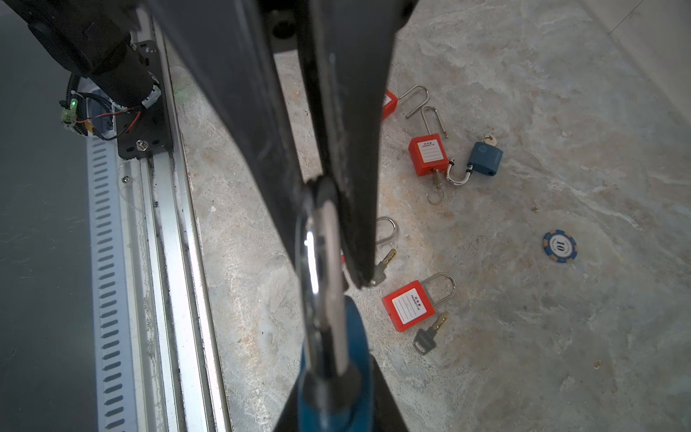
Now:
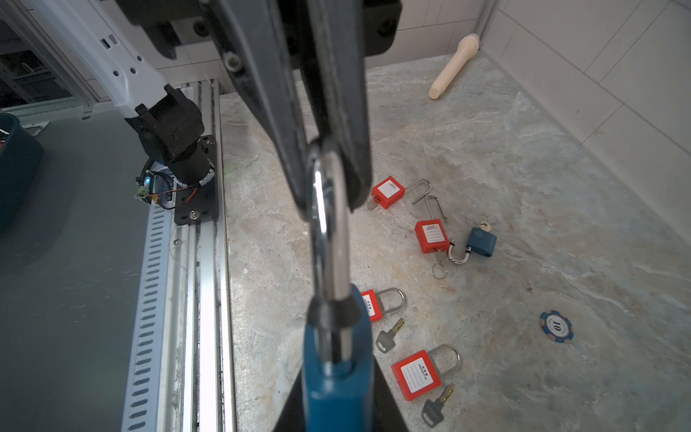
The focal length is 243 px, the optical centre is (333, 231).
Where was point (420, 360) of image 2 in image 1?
[413, 290]
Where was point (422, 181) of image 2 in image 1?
[418, 89]
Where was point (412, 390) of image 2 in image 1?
[404, 321]
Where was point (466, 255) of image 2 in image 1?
[467, 175]
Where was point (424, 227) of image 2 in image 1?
[420, 144]
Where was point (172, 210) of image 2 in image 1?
[113, 140]
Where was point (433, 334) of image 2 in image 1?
[427, 263]
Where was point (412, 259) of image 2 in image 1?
[406, 184]
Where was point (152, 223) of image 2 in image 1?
[93, 158]
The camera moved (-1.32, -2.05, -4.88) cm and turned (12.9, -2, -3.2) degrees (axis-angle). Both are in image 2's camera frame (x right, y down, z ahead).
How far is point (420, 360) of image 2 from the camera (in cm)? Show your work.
Same point in image 1: (413, 290)
Lens distortion: small, but non-square pixels can throw off triangulation
Depth ≈ 30.1 cm
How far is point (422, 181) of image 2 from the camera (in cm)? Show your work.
Same point in image 1: (418, 89)
Lens distortion: small, but non-square pixels can throw off triangulation
Depth ≈ 45.8 cm
